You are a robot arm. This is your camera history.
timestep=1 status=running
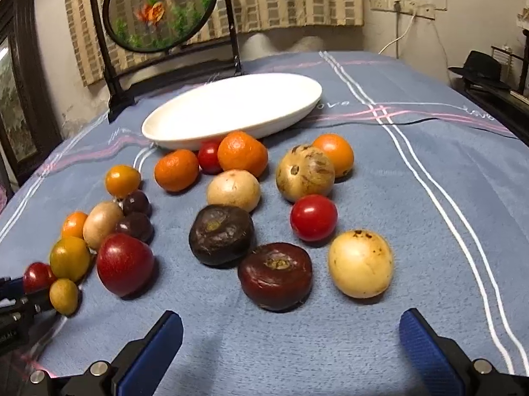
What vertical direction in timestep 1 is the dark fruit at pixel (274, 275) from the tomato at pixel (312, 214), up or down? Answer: Down
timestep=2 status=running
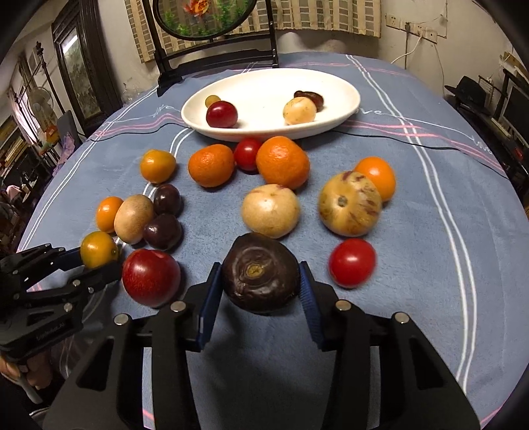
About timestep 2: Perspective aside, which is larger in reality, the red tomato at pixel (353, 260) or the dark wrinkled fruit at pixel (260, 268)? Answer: The dark wrinkled fruit
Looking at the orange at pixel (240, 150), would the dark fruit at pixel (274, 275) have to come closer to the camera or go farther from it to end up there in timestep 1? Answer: Farther
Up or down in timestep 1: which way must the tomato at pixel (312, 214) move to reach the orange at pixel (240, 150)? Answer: Up
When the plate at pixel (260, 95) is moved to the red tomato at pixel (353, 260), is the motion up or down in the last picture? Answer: Down
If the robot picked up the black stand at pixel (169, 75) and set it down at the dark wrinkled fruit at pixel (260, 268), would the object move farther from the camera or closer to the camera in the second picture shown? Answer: Closer
